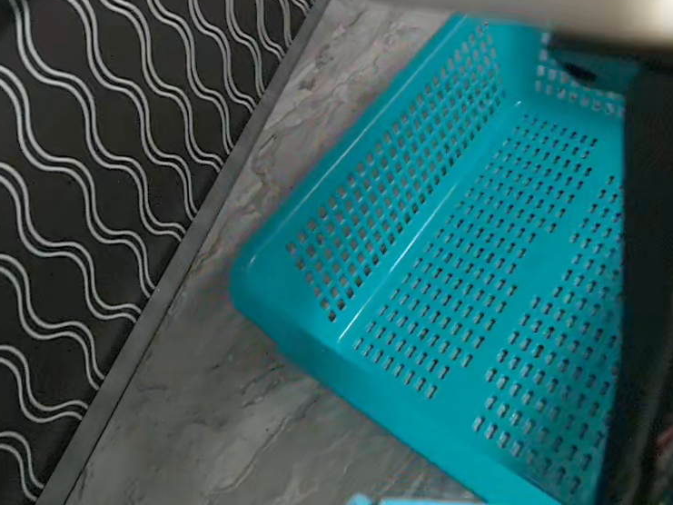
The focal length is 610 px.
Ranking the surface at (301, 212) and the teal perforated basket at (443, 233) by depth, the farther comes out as the teal perforated basket at (443, 233).
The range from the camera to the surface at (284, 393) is 43.6 centimetres.
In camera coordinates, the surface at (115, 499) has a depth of 42.2 centimetres.
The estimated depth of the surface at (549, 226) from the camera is 45.9 centimetres.
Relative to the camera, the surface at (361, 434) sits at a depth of 40.8 centimetres.
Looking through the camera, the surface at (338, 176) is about 40.7 centimetres away.
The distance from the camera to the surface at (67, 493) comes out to 44.8 centimetres.
